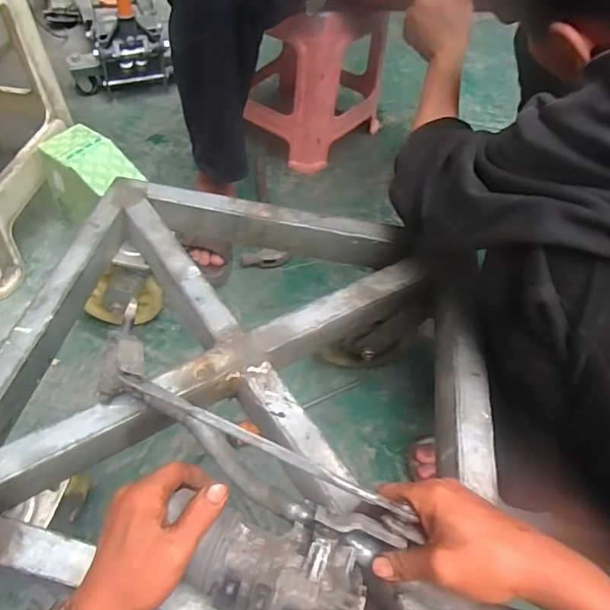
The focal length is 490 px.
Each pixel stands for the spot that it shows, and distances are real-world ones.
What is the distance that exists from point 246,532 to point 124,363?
16.4 centimetres

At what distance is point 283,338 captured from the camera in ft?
1.787

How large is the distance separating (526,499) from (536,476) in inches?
1.84

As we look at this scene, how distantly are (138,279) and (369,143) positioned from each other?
73.2 cm

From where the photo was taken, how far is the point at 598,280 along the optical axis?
41.9 centimetres

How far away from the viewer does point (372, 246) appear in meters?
0.670

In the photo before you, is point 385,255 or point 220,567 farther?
point 385,255

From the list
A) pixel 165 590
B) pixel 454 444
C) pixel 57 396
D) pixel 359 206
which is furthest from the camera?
pixel 359 206

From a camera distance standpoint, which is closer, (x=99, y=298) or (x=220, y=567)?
(x=220, y=567)

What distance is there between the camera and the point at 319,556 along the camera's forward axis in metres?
0.359

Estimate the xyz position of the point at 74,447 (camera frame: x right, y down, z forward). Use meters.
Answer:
(-0.211, 0.130, 0.420)

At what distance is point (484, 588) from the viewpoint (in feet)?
1.123

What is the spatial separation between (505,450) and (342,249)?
0.311m

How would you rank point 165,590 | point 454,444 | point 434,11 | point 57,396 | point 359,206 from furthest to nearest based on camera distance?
1. point 359,206
2. point 57,396
3. point 434,11
4. point 454,444
5. point 165,590

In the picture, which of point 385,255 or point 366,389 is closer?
point 385,255

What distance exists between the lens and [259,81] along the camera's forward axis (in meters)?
1.298

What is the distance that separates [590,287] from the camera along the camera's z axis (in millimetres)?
423

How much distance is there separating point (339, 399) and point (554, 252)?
1.323 ft

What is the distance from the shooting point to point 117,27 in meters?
1.117

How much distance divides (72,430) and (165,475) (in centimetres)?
11.8

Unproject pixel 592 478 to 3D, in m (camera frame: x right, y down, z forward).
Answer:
(0.264, 0.164, 0.526)

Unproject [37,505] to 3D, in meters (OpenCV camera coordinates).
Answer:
(-0.254, 0.190, 0.430)

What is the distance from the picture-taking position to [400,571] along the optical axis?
376 millimetres
